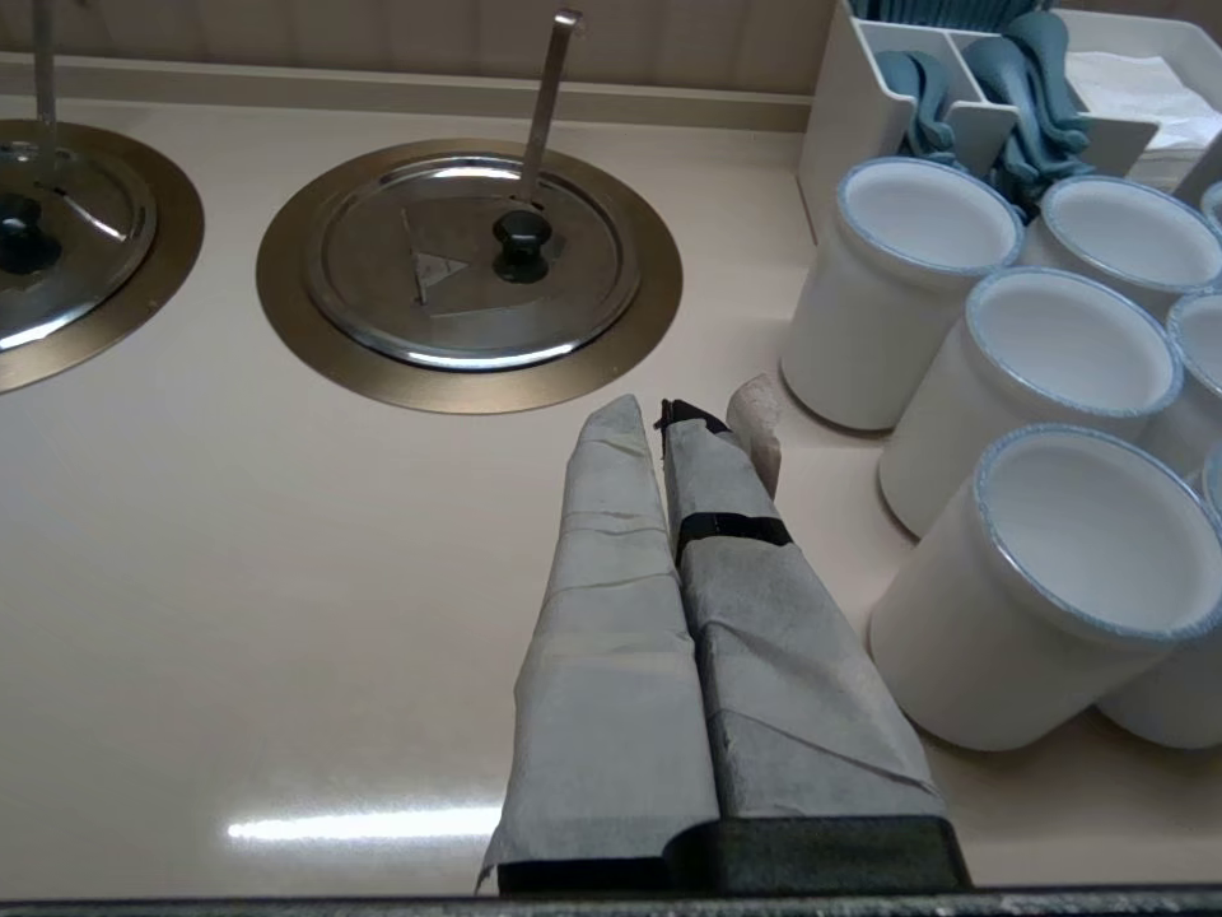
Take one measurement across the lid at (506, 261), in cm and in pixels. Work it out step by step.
Real span ≈ 23.1 cm
Edges: (306, 261), (634, 261)
Span in the image = 634 - 306 = 328 px
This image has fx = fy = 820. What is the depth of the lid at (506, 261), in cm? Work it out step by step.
Depth = focal length * real span / span in the image = 820 * 23.1 / 328 = 57.8 cm
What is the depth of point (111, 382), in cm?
49.8
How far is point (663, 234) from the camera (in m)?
0.629
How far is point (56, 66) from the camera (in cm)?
65.9
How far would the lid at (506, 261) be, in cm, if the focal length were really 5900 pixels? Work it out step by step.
Depth = focal length * real span / span in the image = 5900 * 23.1 / 328 = 415.5 cm
